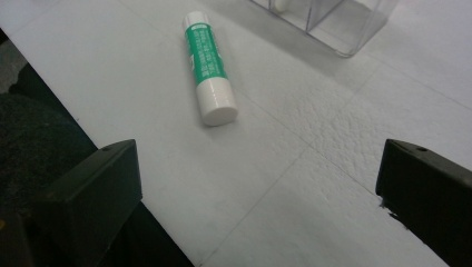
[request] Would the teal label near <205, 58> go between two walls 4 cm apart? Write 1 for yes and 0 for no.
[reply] 1
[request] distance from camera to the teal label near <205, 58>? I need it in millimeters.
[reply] Roughly 179 mm
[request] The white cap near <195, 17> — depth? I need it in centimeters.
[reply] Roughly 19.7 cm
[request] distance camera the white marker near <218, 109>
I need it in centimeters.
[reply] Roughly 16.3 cm
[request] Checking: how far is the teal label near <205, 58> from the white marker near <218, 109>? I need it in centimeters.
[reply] Roughly 4.4 cm
